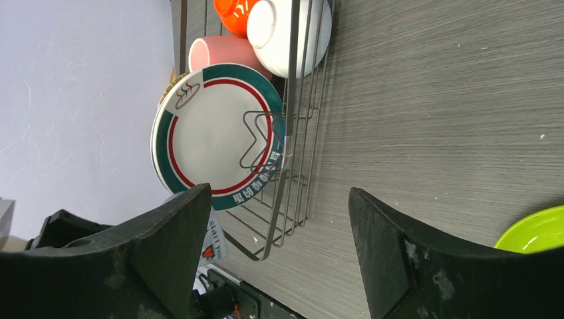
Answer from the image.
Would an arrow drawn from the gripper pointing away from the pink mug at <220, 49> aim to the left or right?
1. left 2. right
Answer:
2.
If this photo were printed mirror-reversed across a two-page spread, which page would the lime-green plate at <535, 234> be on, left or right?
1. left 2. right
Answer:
1.
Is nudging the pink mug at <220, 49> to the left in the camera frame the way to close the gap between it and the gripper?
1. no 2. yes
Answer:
1.
